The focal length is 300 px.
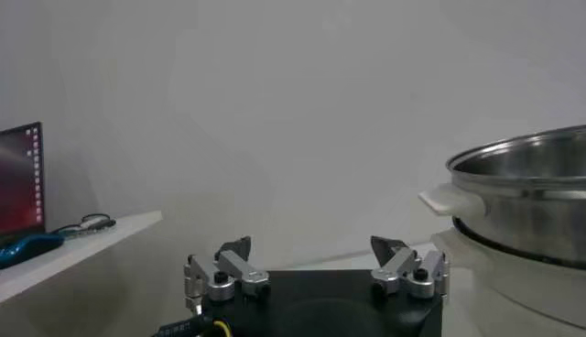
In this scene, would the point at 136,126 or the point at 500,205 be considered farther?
the point at 136,126

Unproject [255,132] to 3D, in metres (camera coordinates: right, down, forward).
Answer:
(-0.094, -0.089, 0.692)

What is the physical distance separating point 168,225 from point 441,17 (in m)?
0.78

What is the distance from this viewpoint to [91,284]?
0.80 m

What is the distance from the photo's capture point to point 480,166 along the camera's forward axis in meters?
0.42

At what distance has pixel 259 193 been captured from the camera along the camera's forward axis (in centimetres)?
70.8

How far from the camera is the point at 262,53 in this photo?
66.9 centimetres

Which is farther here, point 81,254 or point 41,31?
point 41,31

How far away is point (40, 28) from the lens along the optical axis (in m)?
0.74

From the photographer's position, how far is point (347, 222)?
27.16 inches

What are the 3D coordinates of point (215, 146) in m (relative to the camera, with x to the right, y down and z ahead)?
(-0.189, -0.059, 0.709)

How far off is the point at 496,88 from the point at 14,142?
3.493 ft

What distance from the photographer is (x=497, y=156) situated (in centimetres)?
42.9

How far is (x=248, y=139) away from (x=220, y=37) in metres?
0.24

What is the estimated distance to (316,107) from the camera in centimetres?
66.6

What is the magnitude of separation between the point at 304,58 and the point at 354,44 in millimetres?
111

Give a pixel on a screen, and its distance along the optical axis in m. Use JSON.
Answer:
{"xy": [20, 179], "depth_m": 0.665}
